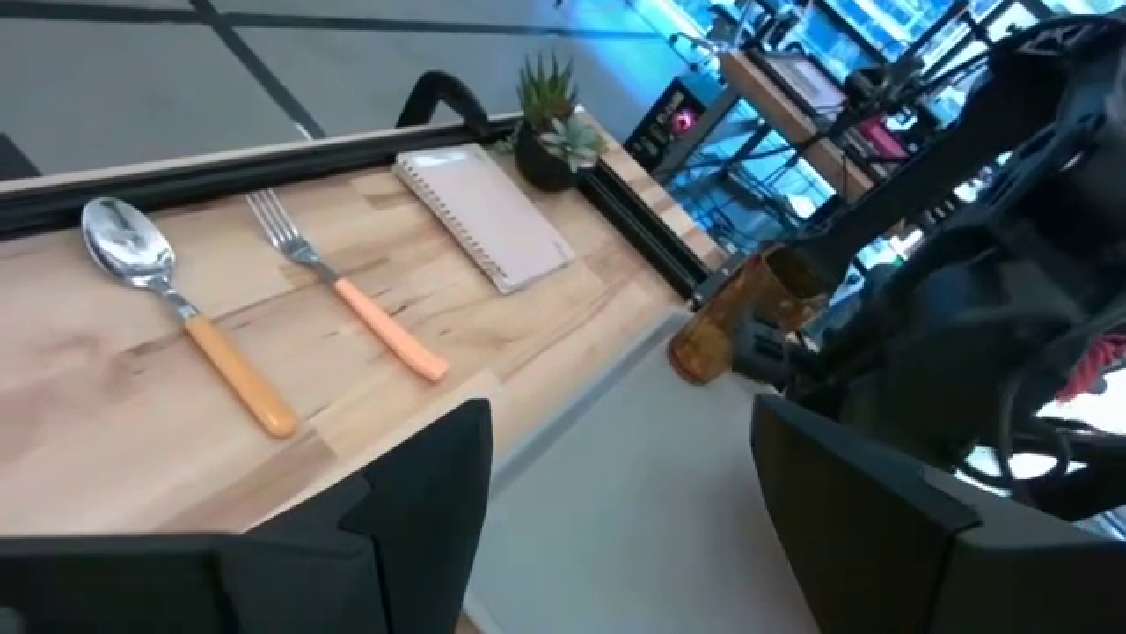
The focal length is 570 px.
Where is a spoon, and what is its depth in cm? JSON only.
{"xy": [131, 249], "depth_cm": 36.3}
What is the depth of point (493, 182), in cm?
64.2
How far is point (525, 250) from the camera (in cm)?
60.1
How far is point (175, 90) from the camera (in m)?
1.714
